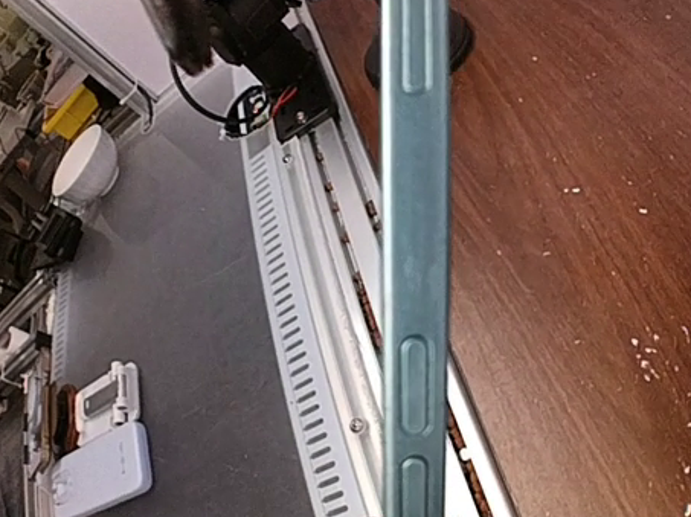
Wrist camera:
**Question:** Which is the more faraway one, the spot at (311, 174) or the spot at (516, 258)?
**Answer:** The spot at (311, 174).

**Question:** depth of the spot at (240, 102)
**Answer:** 23.9 inches.

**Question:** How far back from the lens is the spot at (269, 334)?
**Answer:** 16.5 inches.

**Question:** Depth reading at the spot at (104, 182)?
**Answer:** 27.5 inches.

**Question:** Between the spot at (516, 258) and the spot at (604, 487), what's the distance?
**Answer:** 6.3 inches.

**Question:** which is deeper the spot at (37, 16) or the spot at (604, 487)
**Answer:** The spot at (37, 16).

